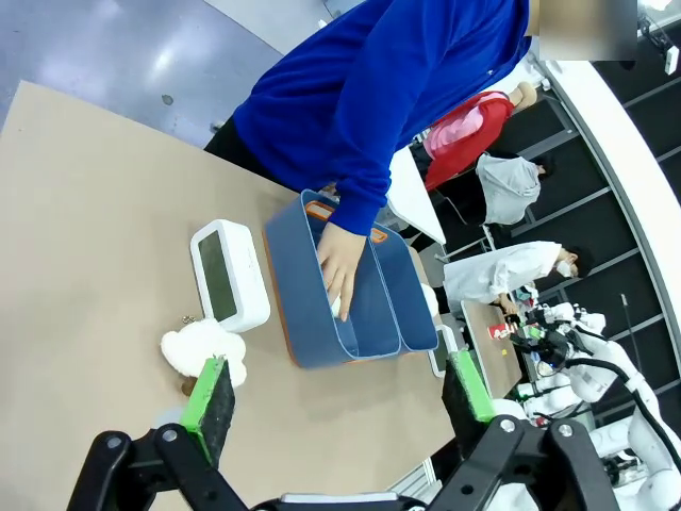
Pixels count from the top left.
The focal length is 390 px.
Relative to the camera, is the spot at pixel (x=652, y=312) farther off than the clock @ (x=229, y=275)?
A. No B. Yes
B. Yes
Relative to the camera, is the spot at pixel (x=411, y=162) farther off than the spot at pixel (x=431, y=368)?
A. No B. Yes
B. Yes
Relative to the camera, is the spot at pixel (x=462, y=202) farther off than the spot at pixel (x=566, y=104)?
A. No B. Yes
A. No
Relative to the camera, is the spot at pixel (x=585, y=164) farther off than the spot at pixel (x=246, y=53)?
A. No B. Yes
B. Yes
